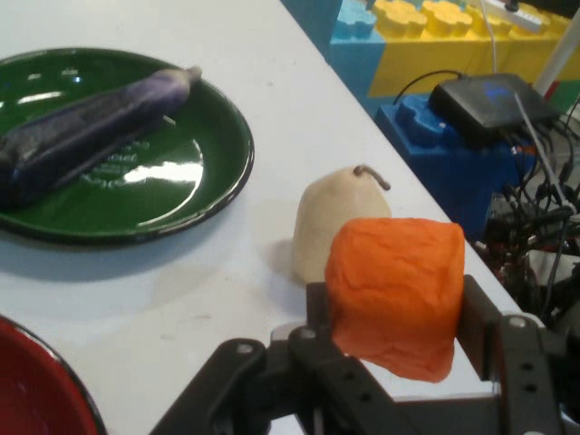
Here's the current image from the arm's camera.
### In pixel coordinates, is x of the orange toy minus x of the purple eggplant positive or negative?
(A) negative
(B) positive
(B) positive

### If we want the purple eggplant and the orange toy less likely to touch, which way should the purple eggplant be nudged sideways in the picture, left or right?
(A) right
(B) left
(B) left

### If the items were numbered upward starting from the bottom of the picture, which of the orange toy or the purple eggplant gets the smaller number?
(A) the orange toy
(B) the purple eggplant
(A) the orange toy

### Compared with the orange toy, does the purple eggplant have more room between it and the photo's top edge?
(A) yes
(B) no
(B) no

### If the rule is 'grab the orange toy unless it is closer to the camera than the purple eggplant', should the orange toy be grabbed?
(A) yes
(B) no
(B) no

